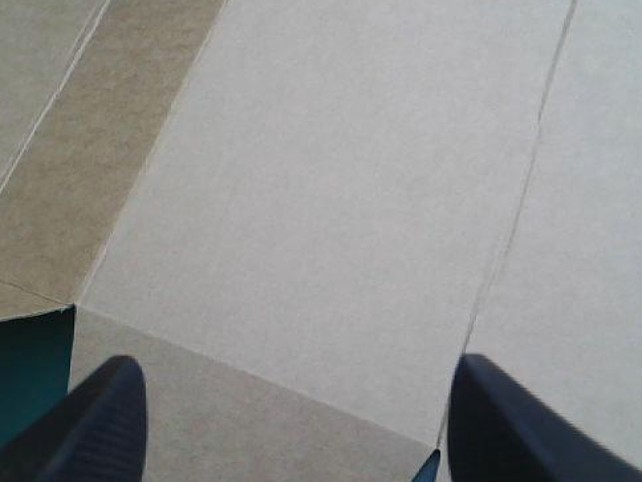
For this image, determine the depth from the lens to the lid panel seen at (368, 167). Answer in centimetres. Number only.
34.5
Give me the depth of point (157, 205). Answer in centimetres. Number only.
35.1
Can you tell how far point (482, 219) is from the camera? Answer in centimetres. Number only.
32.7
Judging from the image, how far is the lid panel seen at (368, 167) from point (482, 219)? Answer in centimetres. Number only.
6.3
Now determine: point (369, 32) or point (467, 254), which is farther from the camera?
point (369, 32)
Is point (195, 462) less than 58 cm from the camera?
yes
